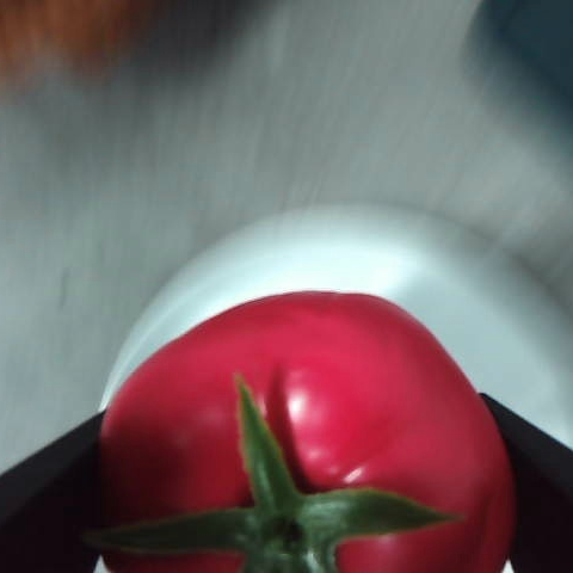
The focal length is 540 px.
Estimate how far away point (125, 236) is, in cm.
23.4
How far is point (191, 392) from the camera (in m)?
0.095
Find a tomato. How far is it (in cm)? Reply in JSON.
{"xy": [368, 405], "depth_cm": 8.8}
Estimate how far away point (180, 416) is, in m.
0.093
